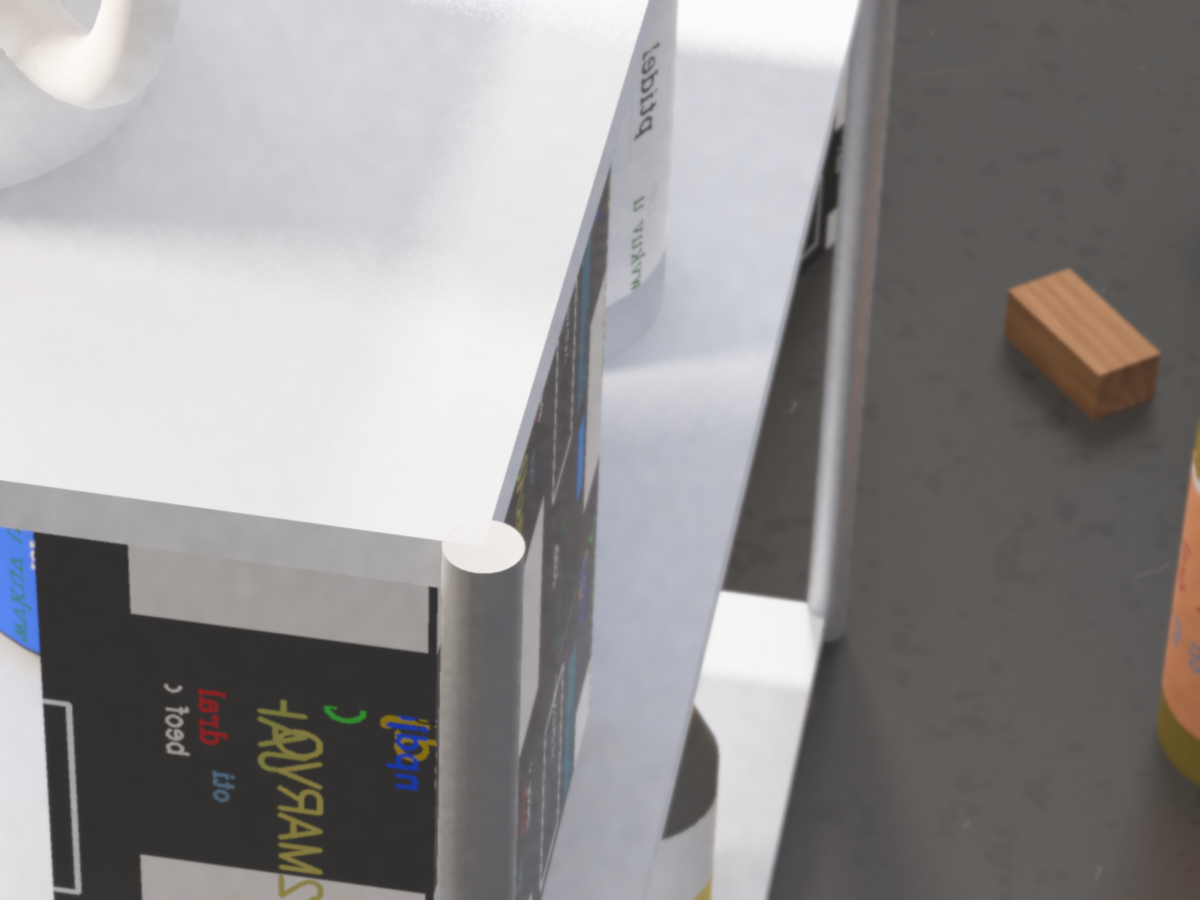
**Question:** What's the depth of the block seen at (1081, 344) in this frame (meters)?
**Answer:** 1.4

